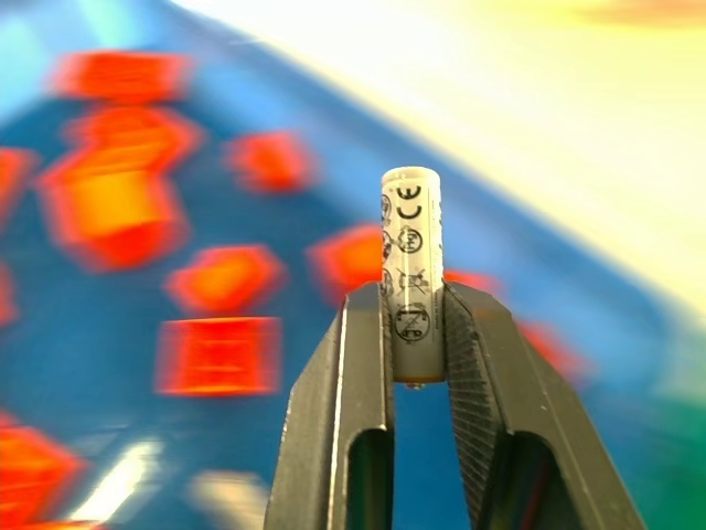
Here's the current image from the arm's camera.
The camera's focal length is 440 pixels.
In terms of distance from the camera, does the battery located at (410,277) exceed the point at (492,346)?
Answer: Yes.
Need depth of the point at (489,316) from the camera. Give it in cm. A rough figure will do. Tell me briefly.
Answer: The camera is separated from the point at (489,316) by 8 cm.
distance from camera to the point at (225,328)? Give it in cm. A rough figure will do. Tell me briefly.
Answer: The distance from the camera to the point at (225,328) is 18 cm.
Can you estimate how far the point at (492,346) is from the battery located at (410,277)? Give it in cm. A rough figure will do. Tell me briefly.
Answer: The Euclidean distance from the battery located at (410,277) to the point at (492,346) measures 3 cm.
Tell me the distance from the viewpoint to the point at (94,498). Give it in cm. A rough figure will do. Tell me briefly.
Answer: From the viewpoint of this photo, the point at (94,498) is 15 cm away.
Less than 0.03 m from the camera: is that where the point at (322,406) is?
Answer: No.
